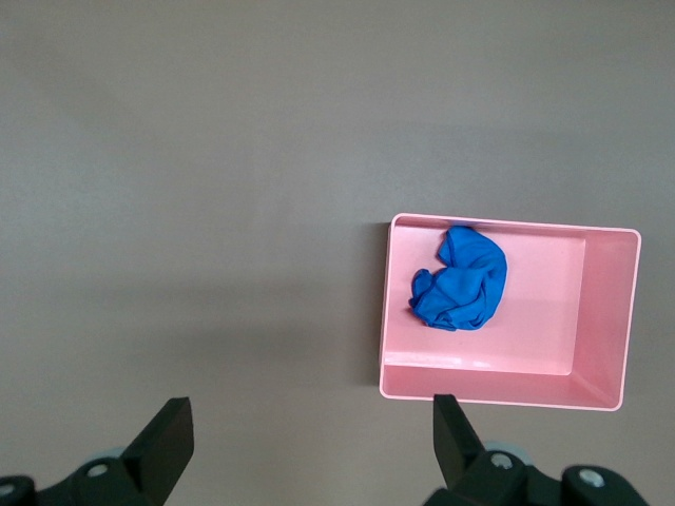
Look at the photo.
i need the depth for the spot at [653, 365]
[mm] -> ~633 millimeters
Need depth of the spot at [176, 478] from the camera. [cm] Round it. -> ~13 centimeters
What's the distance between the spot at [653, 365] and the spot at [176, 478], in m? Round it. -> ~0.75 meters
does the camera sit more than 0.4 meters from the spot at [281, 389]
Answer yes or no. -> yes
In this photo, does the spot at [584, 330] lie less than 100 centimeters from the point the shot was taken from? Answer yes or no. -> yes
